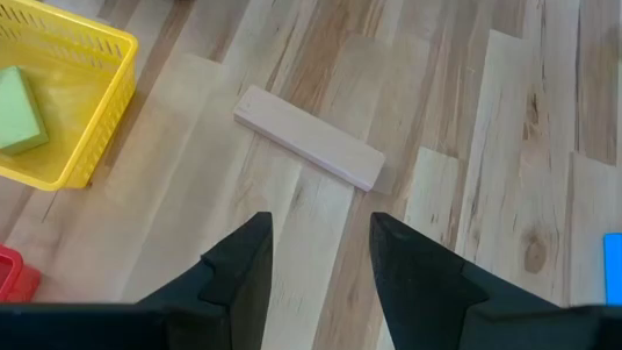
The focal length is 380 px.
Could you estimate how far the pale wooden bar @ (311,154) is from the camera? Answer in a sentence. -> The distance from the camera to the pale wooden bar @ (311,154) is 29.0 centimeters.
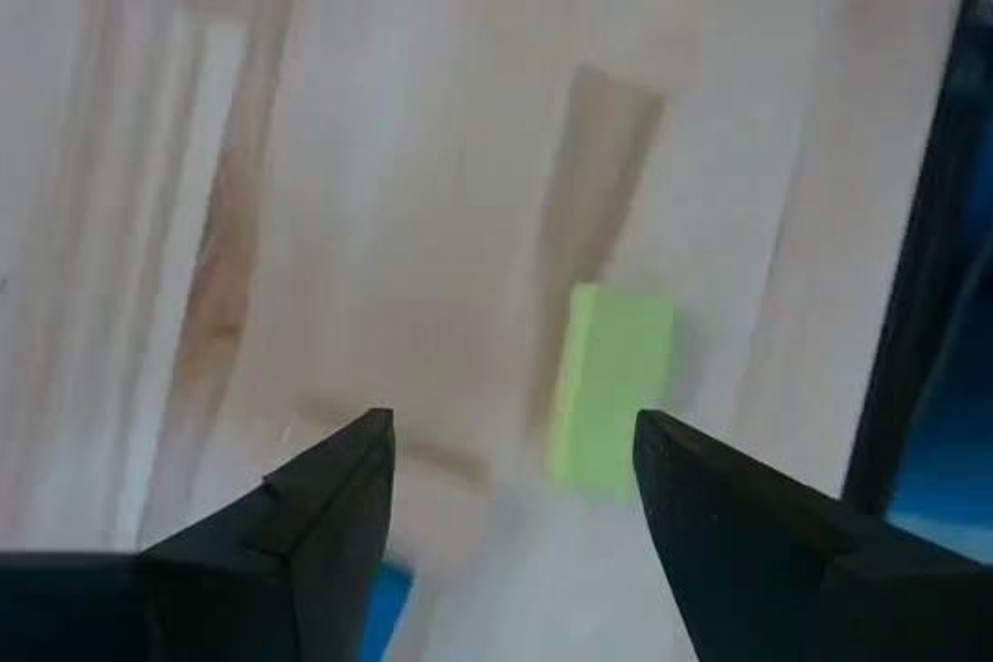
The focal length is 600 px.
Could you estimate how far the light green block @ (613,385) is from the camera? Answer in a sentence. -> The distance from the camera to the light green block @ (613,385) is 19.3 centimeters.
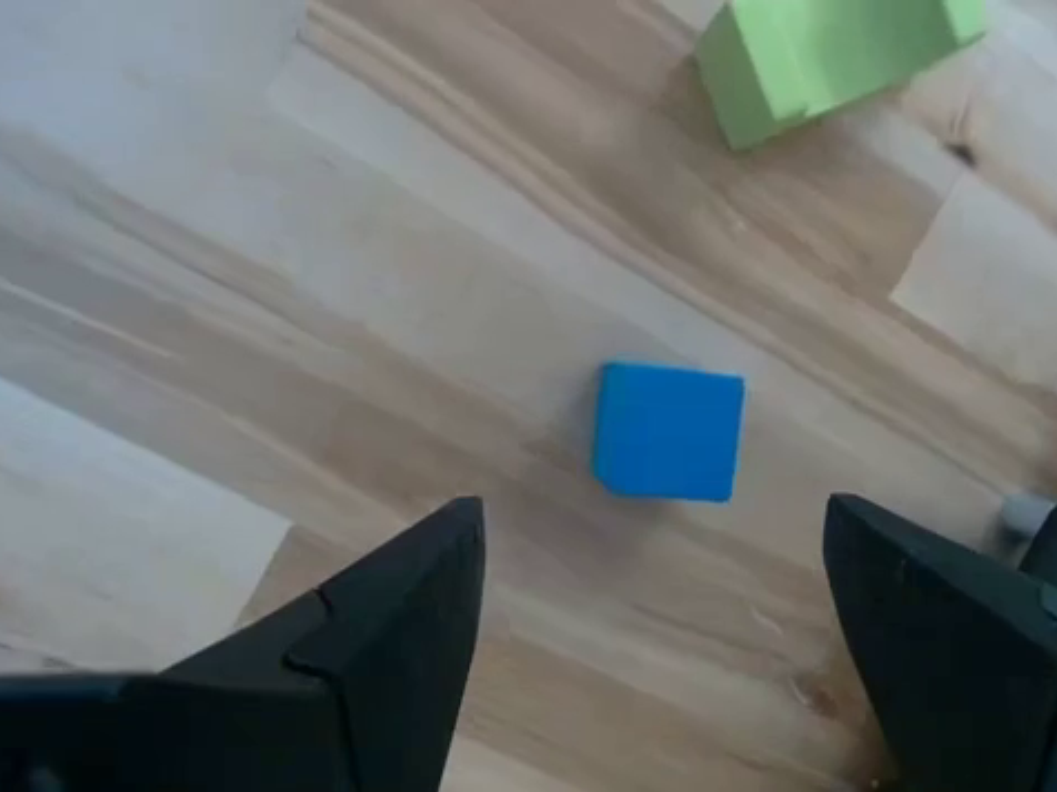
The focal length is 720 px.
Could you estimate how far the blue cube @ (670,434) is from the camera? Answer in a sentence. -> The distance from the camera to the blue cube @ (670,434) is 17.0 centimeters.
